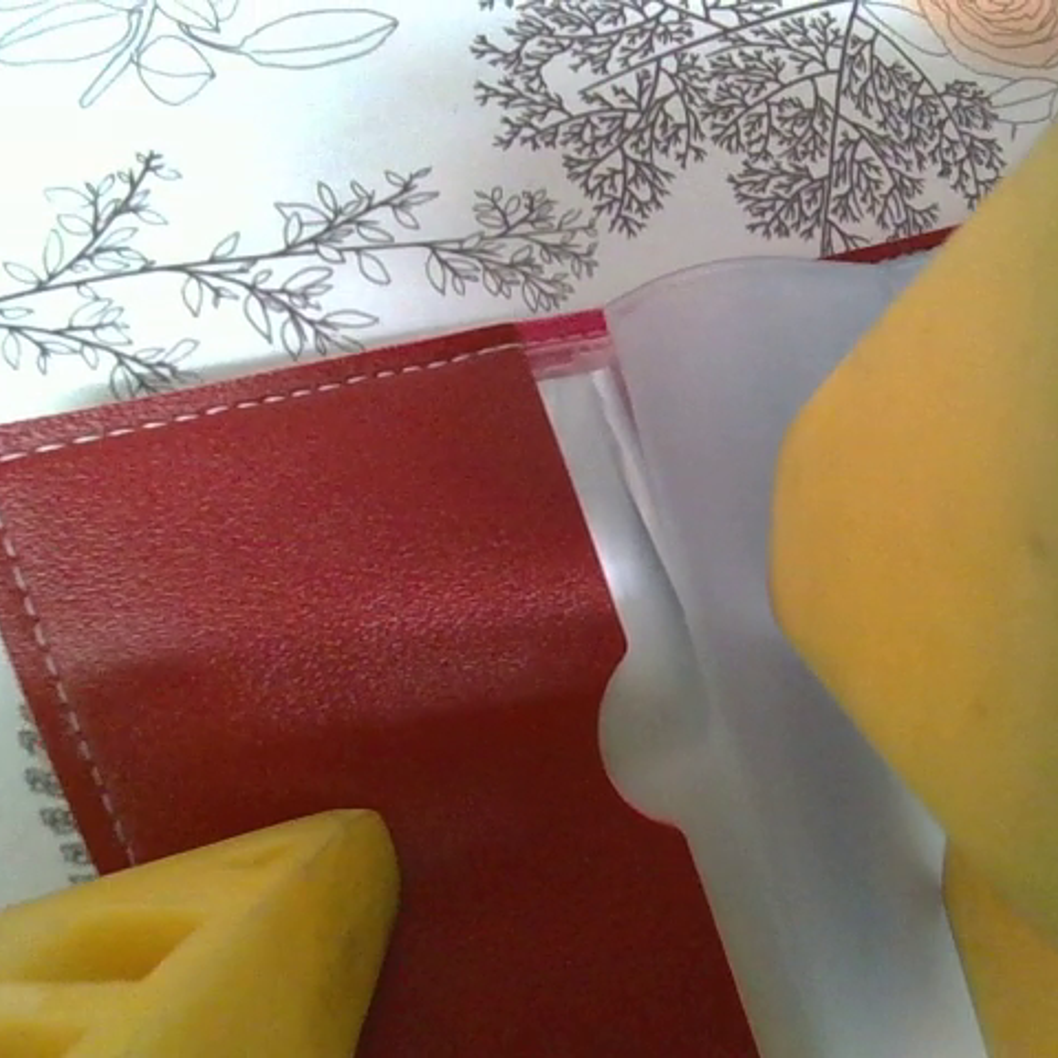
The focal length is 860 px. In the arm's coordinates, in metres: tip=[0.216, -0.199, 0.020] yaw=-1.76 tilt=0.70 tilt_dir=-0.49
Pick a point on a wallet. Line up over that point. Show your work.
Wallet: pixel (373, 578)
Where the gripper would land: (646, 833)
Error right in the picture ≈ -0.033 m
Error up in the picture ≈ 0.029 m
Picture right, in the arm's axes = (cos(yaw), sin(yaw)) = (cos(-1.76), sin(-1.76)) = (-0.188, -0.982)
Picture up, in the arm's axes = (-sin(yaw), cos(yaw)) = (0.982, -0.188)
Move = error right × picture right + error up × picture up = -0.033 × (-0.188, -0.982) + 0.029 × (0.982, -0.188) = (0.035, 0.027) m
Target = tip + move = (0.216, -0.199) + (0.035, 0.027) = (0.251, -0.172) m
Length of the move = √(0.035² + 0.027²) = 0.044 m
Lined up before the move (within 0.02 m)? 0.044 ≥ 0.02, so no
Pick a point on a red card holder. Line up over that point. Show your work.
Red card holder: pixel (305, 589)
Where the gripper would land: (646, 833)
Error right in the picture ≈ -0.040 m
Error up in the picture ≈ 0.028 m
Picture right, in the arm's axes = (cos(yaw), sin(yaw)) = (cos(-1.76), sin(-1.76)) = (-0.188, -0.982)
Picture up, in the arm's axes = (-sin(yaw), cos(yaw)) = (0.982, -0.188)
Move = error right × picture right + error up × picture up = -0.040 × (-0.188, -0.982) + 0.028 × (0.982, -0.188) = (0.035, 0.034) m
Target = tip + move = (0.216, -0.199) + (0.035, 0.034) = (0.251, -0.165) m
Length of the move = √(0.035² + 0.034²) = 0.049 m
Lined up before the move (within 0.02 m)? 0.049 ≥ 0.02, so no
